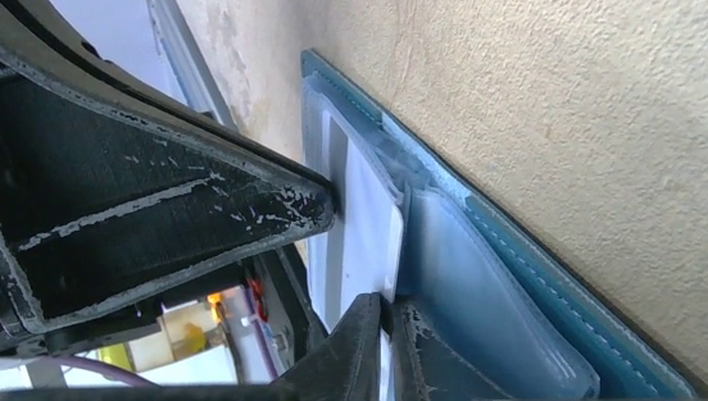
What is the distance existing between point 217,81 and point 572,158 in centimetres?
32.6

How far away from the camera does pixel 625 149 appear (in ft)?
0.253

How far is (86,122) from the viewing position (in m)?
0.142

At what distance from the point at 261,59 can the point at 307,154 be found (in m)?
0.081

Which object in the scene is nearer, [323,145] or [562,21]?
[562,21]

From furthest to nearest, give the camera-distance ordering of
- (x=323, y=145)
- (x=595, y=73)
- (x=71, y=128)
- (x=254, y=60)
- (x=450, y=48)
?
(x=254, y=60) → (x=323, y=145) → (x=71, y=128) → (x=450, y=48) → (x=595, y=73)

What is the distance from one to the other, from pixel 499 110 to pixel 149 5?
50.8 centimetres

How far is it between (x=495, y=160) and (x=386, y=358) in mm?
43

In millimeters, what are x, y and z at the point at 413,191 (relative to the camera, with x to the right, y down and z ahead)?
(14, -2, 127)

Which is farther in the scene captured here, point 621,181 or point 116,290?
point 116,290

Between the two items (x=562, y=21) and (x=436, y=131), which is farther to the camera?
(x=436, y=131)

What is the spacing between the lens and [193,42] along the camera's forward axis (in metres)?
0.418

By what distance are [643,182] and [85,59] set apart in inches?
5.51

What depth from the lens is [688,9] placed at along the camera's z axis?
63 mm

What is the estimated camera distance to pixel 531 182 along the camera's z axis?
3.90 inches

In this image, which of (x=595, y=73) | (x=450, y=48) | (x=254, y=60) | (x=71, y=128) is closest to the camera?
(x=595, y=73)

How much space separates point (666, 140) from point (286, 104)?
7.22 inches

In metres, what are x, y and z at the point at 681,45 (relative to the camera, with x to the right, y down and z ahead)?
(0.040, -0.019, 0.065)

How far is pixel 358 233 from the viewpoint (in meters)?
0.155

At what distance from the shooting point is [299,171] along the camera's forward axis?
16.2cm

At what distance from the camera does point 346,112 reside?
6.12 inches

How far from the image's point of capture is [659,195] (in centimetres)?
7.4

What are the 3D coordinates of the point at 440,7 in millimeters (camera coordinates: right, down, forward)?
(17, -39, 111)
